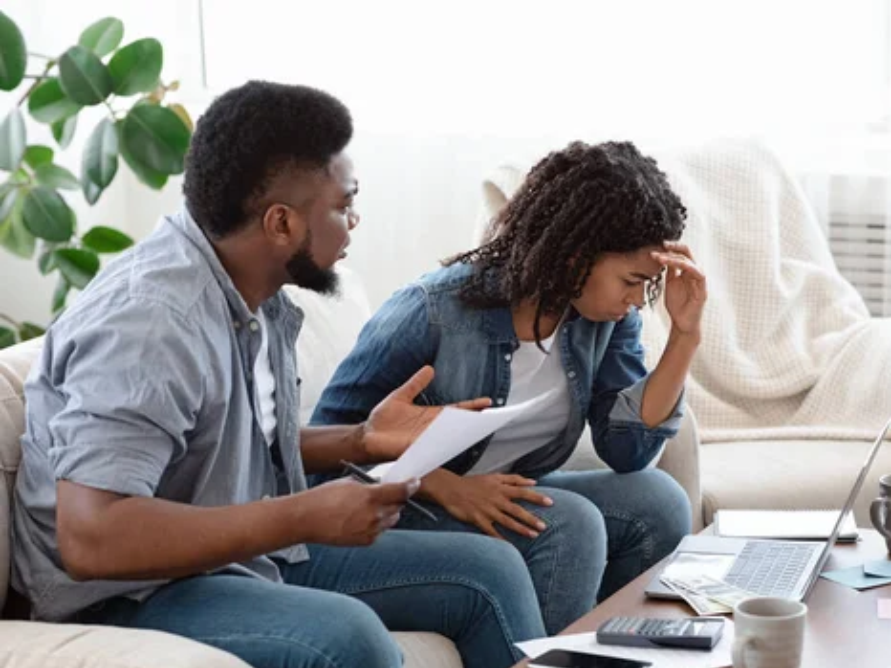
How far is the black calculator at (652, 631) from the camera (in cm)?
390.5
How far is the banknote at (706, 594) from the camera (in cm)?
411.8
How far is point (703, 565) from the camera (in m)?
4.25
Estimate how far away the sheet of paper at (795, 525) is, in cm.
444.8
